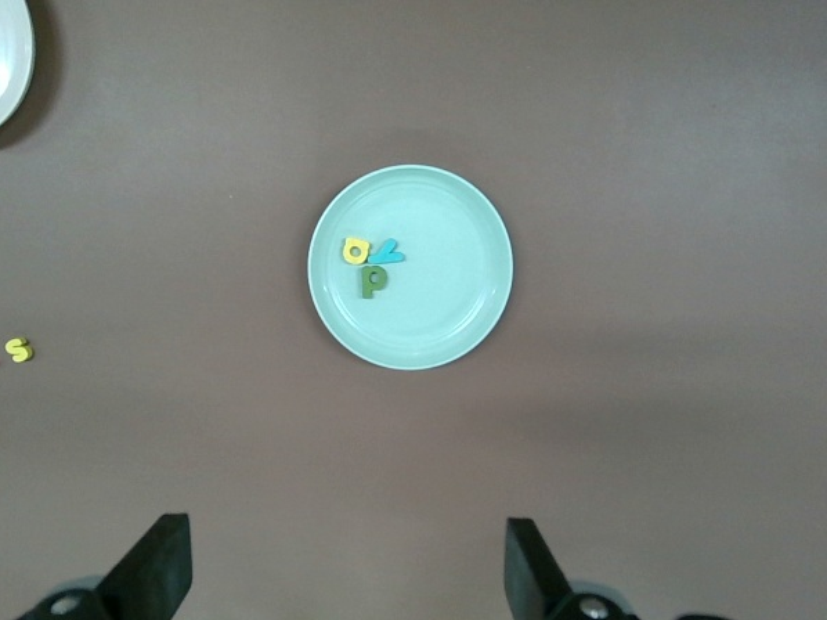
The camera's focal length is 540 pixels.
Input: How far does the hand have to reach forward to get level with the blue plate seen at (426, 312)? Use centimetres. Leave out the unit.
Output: 39.3
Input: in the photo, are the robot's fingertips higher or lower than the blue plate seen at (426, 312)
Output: lower
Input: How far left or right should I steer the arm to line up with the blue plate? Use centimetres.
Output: 5.4 to the right
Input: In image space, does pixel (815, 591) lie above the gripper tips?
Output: no
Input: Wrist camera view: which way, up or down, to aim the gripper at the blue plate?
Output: up
